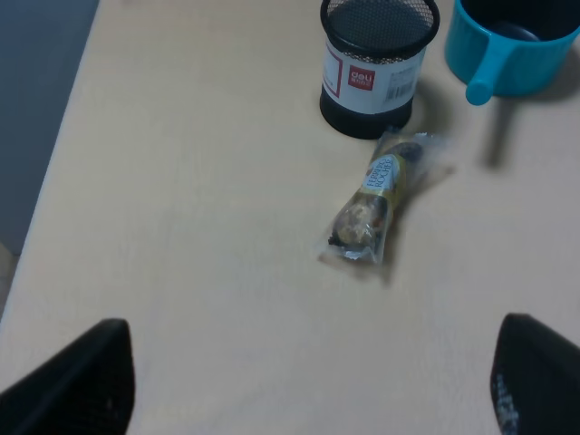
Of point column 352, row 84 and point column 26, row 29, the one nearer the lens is point column 352, row 84.
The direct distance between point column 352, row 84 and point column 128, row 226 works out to 20.5 centimetres.
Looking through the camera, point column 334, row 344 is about 37.5 centimetres away.
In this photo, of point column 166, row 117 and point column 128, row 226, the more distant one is point column 166, row 117.
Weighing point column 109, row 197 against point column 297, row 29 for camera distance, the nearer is point column 109, row 197.
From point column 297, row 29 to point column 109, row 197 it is 26.3 centimetres.
